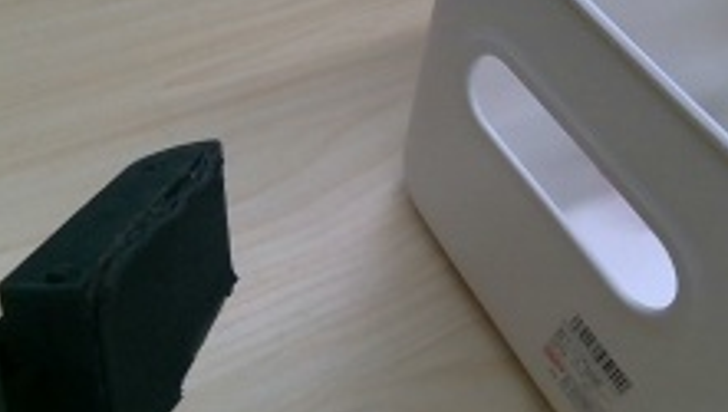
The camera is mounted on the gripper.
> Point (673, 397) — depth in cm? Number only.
18.3
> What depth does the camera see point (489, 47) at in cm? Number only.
19.3
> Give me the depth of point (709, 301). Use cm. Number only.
15.6
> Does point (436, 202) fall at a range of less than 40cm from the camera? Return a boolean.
True
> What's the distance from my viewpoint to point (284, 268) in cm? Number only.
27.5
